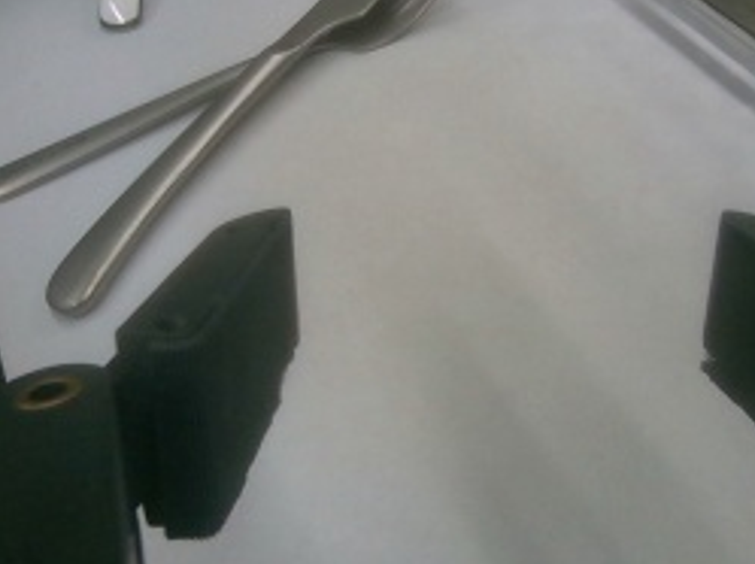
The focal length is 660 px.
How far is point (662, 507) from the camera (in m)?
0.156
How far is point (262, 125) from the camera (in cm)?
22.8
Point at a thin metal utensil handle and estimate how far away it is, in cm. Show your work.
Position in the image: (95, 259)
Edge pixels: (56, 308), (274, 48)
Apparent size = √((274 − 56)² + (308 − 48)²) = 339 px
True size ≈ 10.8 cm
Depth = focal length × true size / apparent size = 660 × 10.8 / 339 = 21.0 cm
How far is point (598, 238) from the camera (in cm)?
19.6
